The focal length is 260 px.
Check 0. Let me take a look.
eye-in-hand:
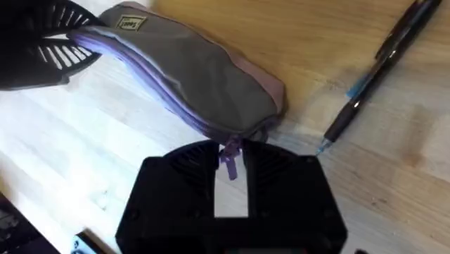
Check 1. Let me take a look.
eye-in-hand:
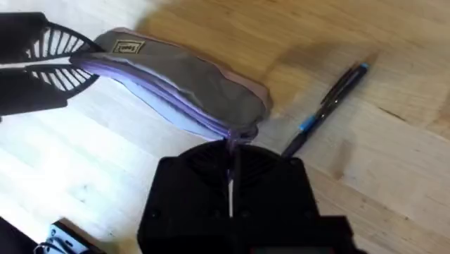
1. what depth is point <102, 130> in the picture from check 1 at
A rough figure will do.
Approx. 38 cm.
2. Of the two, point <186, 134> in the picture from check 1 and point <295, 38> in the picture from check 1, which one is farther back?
Point <186, 134> in the picture from check 1.
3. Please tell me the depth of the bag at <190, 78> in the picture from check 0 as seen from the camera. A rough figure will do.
Approx. 21 cm.
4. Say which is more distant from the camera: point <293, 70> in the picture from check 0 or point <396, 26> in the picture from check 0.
Point <293, 70> in the picture from check 0.
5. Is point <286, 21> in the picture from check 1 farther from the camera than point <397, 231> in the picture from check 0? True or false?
True.
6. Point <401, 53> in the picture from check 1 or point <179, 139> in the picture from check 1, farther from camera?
Point <179, 139> in the picture from check 1.
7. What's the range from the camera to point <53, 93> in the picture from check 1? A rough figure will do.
Approx. 25 cm.
